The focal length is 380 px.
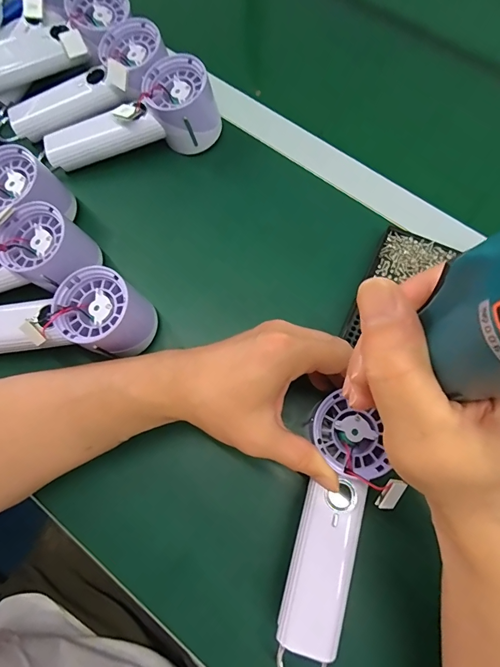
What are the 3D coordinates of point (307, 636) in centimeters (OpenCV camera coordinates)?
(3.7, 19.7, 25.1)

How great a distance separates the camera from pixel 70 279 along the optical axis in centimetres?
30.6

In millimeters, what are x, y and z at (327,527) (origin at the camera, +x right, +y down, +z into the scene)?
(54, 135, 267)

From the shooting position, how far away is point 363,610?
0.30 meters

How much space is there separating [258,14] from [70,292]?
0.91m

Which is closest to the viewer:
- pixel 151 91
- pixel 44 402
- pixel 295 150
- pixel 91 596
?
pixel 44 402

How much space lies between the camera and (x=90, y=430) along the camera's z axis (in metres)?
0.27

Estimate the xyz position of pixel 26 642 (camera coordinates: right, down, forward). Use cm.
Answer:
(-19.2, 26.5, 33.0)

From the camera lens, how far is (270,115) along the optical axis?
0.44 metres

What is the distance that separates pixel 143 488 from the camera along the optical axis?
12.50 inches

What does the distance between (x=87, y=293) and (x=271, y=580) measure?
270 mm

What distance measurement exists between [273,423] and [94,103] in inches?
14.46

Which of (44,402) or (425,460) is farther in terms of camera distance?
(44,402)

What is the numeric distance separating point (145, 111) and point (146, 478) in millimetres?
340

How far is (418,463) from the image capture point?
0.14 m

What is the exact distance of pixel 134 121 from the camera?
370mm

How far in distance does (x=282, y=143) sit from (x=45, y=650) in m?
0.58

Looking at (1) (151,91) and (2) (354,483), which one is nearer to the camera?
(2) (354,483)

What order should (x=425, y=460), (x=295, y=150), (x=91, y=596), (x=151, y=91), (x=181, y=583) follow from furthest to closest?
1. (x=295, y=150)
2. (x=91, y=596)
3. (x=151, y=91)
4. (x=181, y=583)
5. (x=425, y=460)

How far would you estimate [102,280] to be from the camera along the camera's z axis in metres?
0.31

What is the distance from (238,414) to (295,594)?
0.430 ft

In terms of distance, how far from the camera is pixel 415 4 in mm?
701

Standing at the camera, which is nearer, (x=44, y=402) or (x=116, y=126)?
(x=44, y=402)
